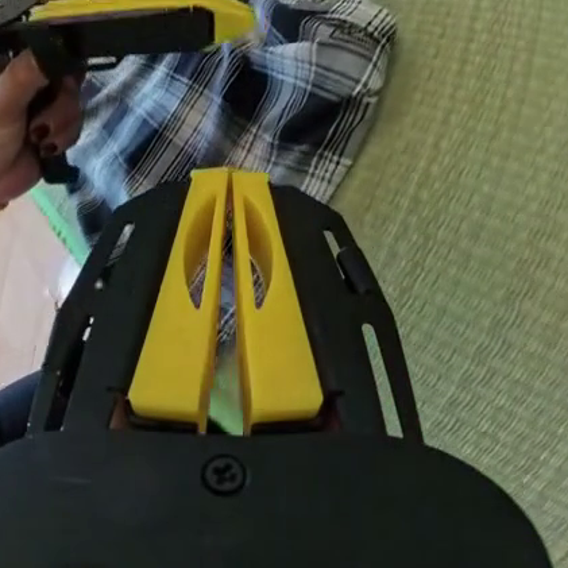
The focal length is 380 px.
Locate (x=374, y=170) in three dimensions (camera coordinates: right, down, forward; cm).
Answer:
(5.1, -6.0, 20.0)

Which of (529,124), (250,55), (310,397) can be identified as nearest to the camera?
(310,397)

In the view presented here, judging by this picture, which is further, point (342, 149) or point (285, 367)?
point (342, 149)

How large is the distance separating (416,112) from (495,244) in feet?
0.263

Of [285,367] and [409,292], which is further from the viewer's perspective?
[409,292]

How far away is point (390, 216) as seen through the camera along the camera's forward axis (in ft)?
0.652

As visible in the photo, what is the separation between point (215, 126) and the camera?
0.802 feet

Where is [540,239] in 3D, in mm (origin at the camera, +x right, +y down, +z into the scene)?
(122, -14, 159)

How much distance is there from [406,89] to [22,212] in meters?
2.198

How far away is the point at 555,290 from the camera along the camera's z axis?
15.8 centimetres

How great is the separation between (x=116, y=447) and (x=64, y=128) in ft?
0.627

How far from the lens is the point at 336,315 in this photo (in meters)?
0.082

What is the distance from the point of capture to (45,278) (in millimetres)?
1593

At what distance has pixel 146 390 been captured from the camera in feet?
0.216

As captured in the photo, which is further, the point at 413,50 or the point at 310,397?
the point at 413,50

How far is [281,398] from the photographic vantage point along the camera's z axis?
69mm

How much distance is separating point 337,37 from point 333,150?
65mm

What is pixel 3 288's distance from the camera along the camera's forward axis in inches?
74.68

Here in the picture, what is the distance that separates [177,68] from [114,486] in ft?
0.981

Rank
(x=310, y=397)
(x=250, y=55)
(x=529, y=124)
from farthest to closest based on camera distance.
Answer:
(x=250, y=55)
(x=529, y=124)
(x=310, y=397)

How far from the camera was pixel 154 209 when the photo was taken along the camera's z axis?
0.094m

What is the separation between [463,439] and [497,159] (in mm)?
140

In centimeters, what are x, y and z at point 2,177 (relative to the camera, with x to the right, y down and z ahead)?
(-16.8, -5.5, 17.8)
